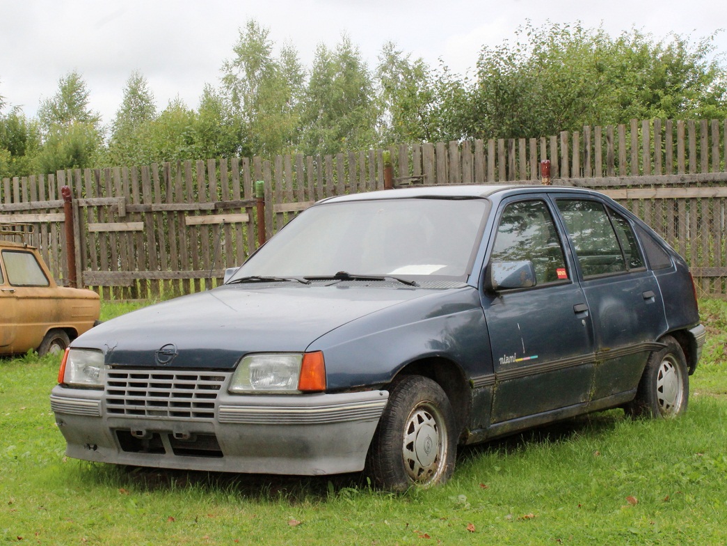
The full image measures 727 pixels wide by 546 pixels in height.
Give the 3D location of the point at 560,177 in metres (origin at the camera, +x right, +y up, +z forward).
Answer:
(2.56, 1.24, 12.62)

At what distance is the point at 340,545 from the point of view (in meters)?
4.05

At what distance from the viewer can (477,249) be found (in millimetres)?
5512

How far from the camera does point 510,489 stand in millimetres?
4939

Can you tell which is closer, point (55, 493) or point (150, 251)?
point (55, 493)

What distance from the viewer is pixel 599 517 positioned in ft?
14.6

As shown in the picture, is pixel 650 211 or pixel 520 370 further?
pixel 650 211

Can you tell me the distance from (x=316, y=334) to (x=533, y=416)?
1.77 m

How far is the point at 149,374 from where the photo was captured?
4.73 meters

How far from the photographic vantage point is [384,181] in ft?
43.2

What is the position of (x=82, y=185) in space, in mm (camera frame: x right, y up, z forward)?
(-4628, 1438, 15922)

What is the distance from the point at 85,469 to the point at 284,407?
170 cm

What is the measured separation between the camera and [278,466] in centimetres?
453

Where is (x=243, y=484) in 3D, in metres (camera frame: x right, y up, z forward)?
(-0.63, -1.11, 5.08)

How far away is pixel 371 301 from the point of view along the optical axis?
196 inches

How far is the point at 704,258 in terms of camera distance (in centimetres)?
1192

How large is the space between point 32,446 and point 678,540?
422 cm

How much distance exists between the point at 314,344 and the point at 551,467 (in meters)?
1.81

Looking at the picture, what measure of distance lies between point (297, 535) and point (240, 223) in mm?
10360

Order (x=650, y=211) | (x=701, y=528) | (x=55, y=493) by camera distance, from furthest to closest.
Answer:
1. (x=650, y=211)
2. (x=55, y=493)
3. (x=701, y=528)

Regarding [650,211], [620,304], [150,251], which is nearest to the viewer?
[620,304]

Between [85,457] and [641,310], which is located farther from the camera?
[641,310]

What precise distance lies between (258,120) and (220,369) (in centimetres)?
5349
